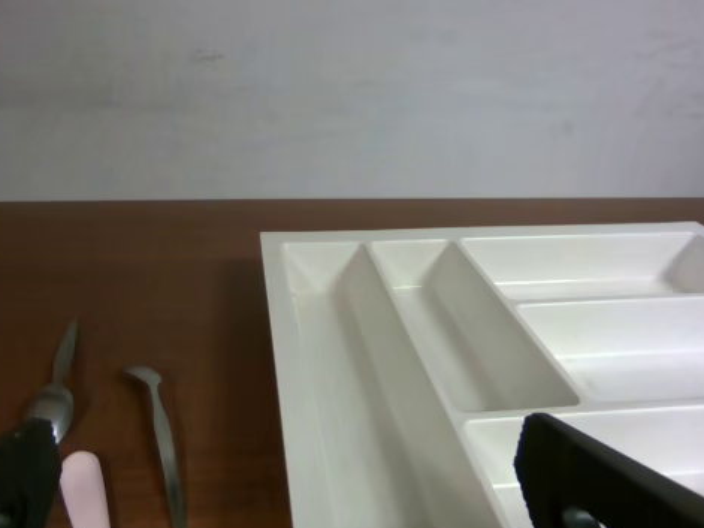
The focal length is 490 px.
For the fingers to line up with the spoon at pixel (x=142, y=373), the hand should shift 10.6 cm to the left.
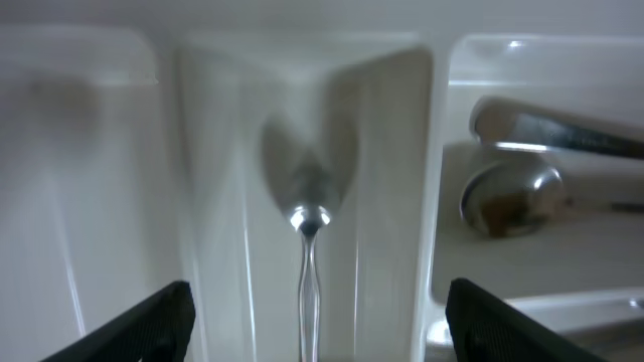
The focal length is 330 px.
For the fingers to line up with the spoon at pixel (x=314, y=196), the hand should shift 0.4 cm to the left.
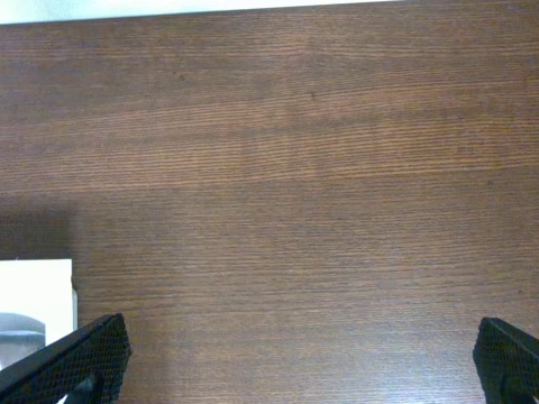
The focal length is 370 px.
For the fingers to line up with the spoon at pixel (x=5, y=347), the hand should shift 22.9 cm to the left.
